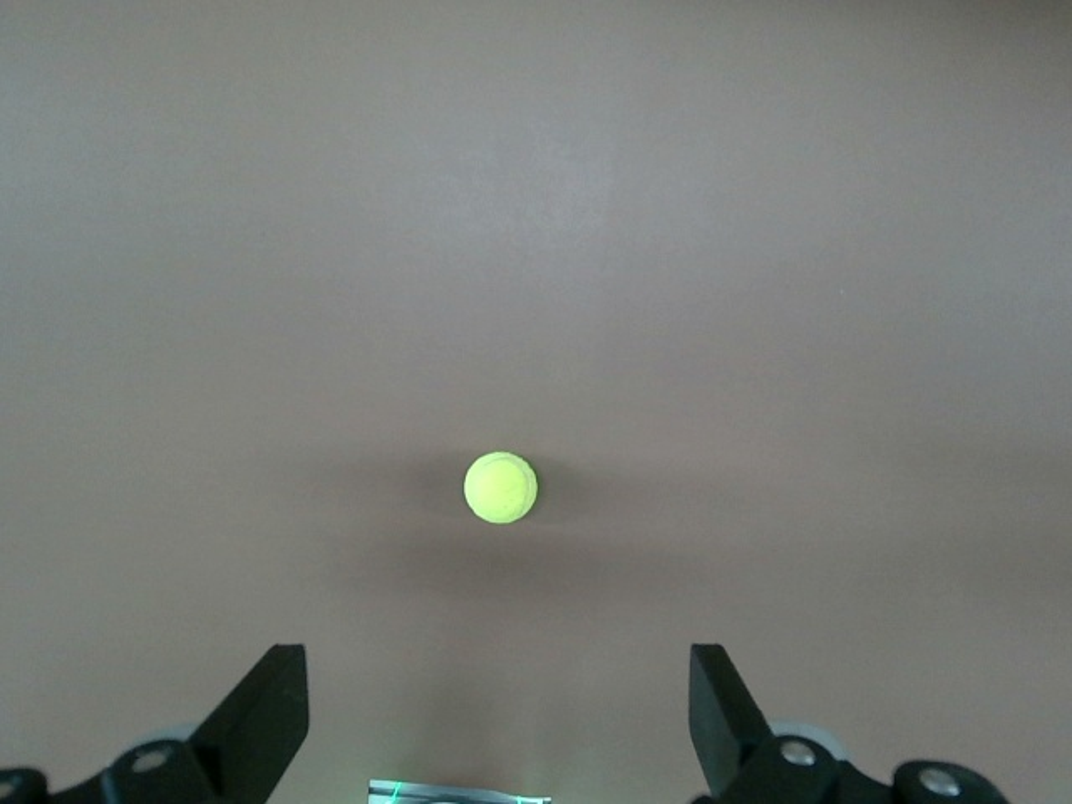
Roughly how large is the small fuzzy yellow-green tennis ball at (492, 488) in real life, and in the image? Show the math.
Physical size ≈ 6.4 cm
Endpoints: (464, 488), (536, 488)
Size in pixels = 536 - 464 = 72 px
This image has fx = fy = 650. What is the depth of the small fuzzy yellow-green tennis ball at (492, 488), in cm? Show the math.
Distance from the camera = focal length × physical size / size in pixels = 650 × 6.4 / 72 = 57.8 cm
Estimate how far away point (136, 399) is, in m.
0.615
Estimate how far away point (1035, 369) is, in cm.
60.2
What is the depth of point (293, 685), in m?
0.148
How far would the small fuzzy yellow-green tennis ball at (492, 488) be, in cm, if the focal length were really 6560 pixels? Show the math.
Distance from the camera = focal length × physical size / size in pixels = 6560 × 6.4 / 72 = 583.1 cm
